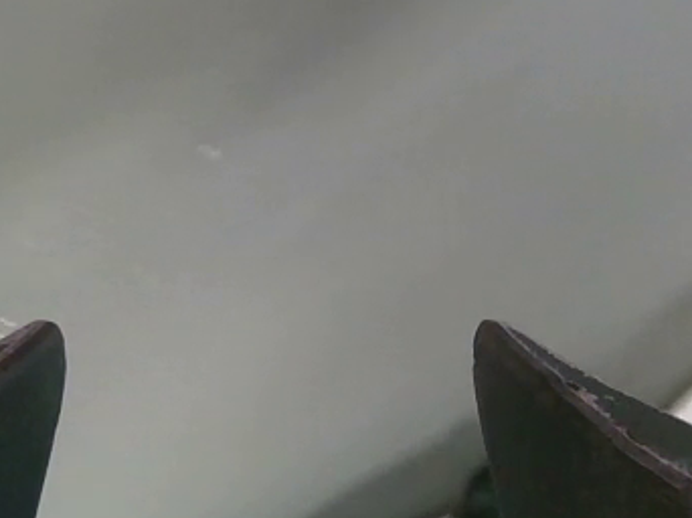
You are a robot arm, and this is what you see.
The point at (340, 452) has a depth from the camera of 296 mm.
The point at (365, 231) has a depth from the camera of 255 mm.
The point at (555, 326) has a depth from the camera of 291 mm.
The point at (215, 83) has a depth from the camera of 222 mm.
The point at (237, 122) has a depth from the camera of 229 mm.
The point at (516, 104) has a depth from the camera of 247 mm.
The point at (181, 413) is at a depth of 271 mm.
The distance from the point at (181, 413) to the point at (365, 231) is 90 mm.
